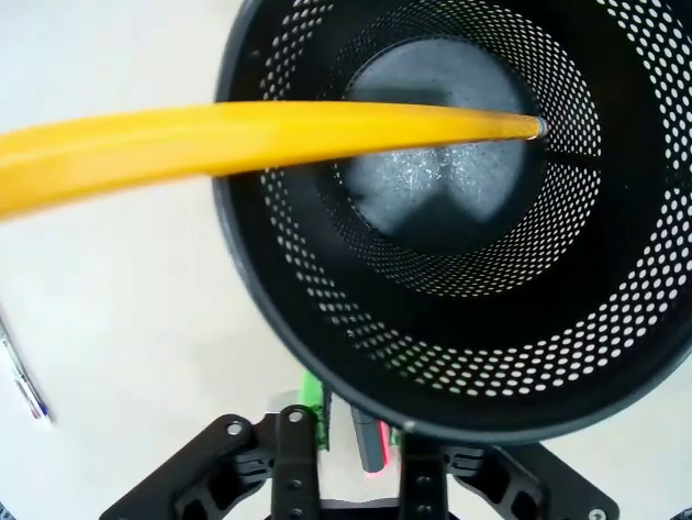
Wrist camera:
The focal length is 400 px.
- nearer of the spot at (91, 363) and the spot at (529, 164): The spot at (529, 164).
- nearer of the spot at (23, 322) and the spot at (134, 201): The spot at (134, 201).
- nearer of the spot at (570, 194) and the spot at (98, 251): The spot at (570, 194).
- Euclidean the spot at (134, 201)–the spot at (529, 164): 15 cm.
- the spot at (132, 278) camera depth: 16 cm.
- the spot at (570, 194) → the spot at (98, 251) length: 19 cm.
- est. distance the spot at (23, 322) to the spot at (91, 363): 5 cm.
